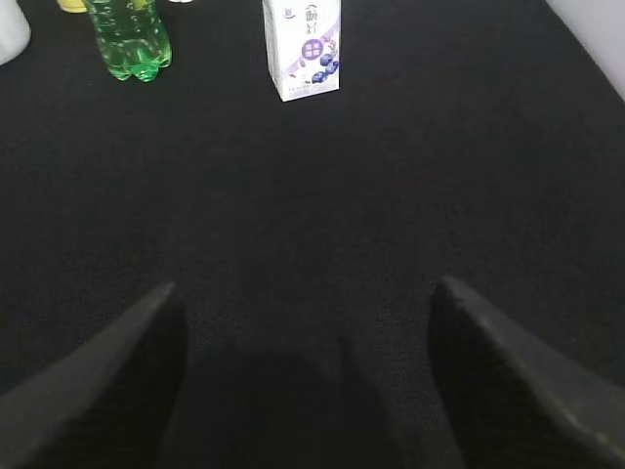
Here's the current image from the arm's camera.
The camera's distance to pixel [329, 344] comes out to 10.1 inches.
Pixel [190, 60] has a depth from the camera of 16.4 inches.
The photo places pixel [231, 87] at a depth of 15.4 inches.
